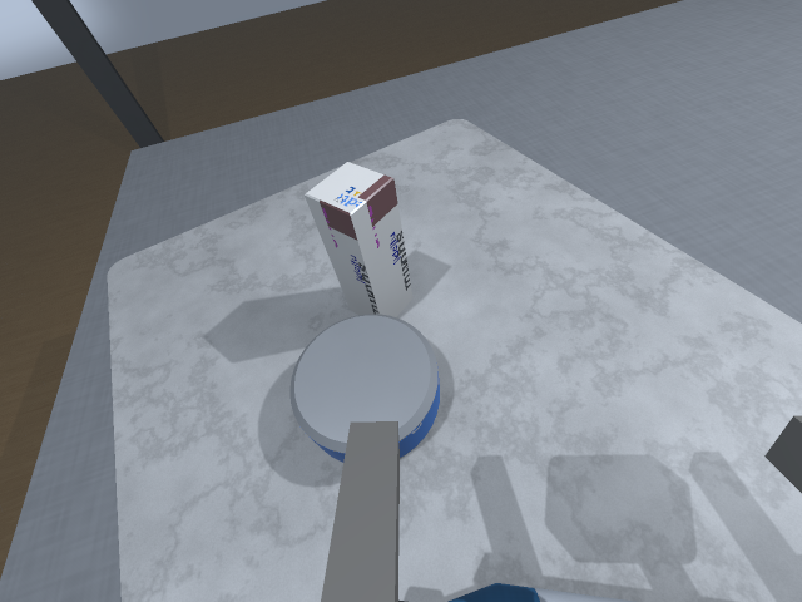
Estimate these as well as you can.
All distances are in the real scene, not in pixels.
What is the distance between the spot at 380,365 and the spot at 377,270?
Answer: 2.2in
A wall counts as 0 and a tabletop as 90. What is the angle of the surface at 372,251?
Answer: 0°
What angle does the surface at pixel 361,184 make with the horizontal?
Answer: 0°
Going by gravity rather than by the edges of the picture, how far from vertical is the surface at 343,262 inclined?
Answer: 0°
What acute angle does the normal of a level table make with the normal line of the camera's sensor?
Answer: 38°
